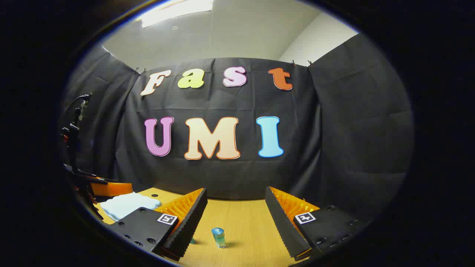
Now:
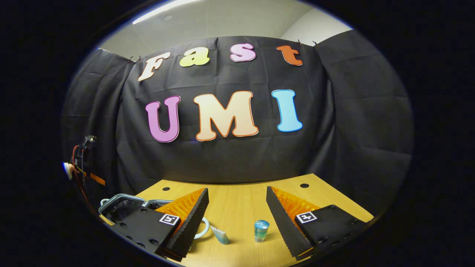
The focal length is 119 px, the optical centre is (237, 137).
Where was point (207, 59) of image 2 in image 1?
[202, 82]
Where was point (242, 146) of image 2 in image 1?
[224, 167]
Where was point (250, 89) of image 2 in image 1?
[236, 115]
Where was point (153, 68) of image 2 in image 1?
[155, 85]
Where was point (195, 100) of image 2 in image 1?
[186, 122]
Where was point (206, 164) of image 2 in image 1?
[191, 180]
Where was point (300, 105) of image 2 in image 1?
[283, 131]
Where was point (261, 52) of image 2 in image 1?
[252, 76]
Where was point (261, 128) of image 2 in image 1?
[243, 153]
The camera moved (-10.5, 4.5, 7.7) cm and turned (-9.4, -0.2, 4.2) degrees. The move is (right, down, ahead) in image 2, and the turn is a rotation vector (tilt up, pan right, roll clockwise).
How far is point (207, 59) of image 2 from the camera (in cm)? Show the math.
Same point in image 1: (202, 82)
Lens distortion: too large to triangulate
Depth ≈ 72.8 cm
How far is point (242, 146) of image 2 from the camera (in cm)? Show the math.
Same point in image 1: (224, 167)
Lens distortion: too large to triangulate
Depth ≈ 71.0 cm
